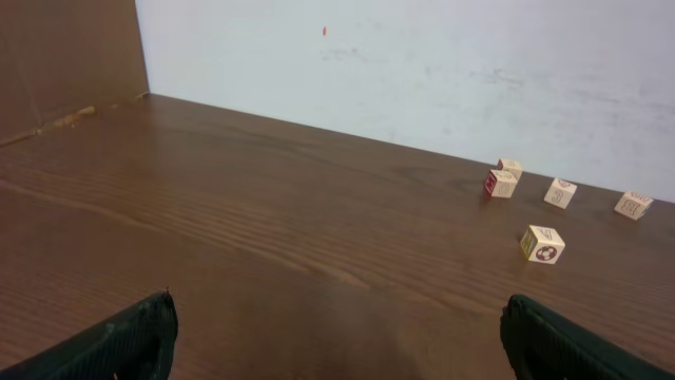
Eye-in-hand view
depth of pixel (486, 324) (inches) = 12
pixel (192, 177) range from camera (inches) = 18
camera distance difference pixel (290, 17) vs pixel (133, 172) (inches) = 4
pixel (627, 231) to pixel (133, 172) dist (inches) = 26
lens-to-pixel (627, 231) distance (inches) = 18
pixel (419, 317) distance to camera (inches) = 12
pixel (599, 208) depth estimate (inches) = 20
